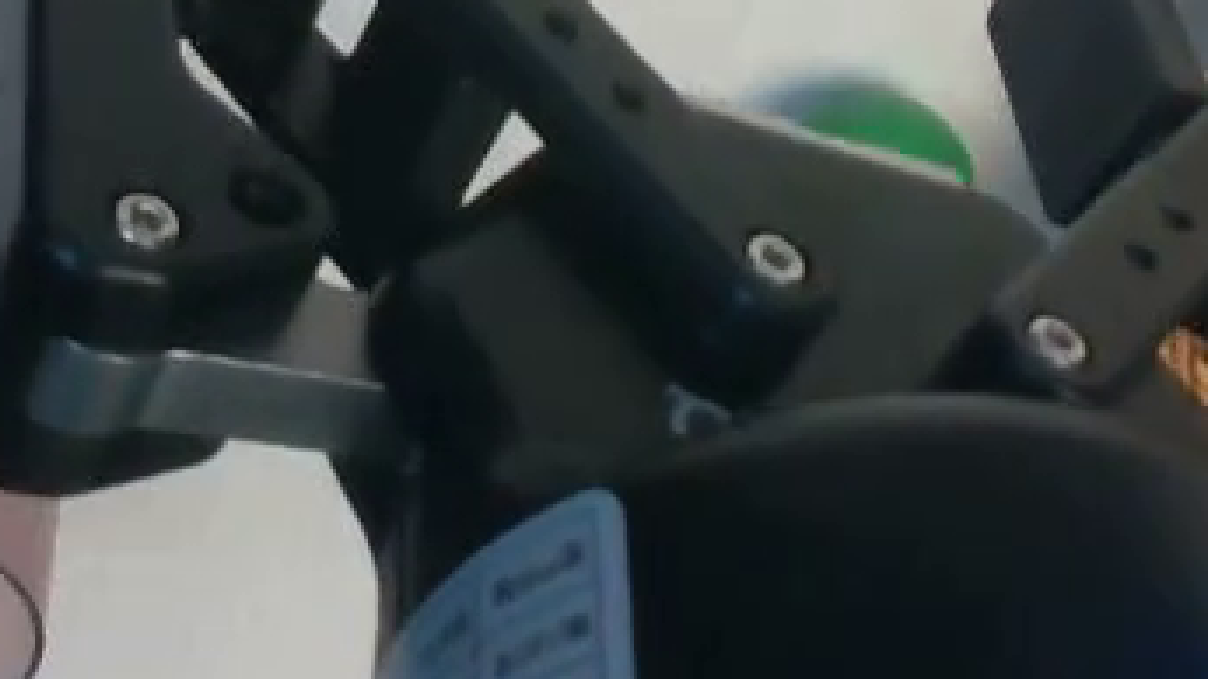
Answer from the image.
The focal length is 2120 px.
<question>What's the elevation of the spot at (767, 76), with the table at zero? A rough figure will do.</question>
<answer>Relative to the table, the height of the spot at (767, 76) is 0 mm.</answer>
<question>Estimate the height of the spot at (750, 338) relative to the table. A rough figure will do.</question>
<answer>The spot at (750, 338) is 279 mm above the table.</answer>
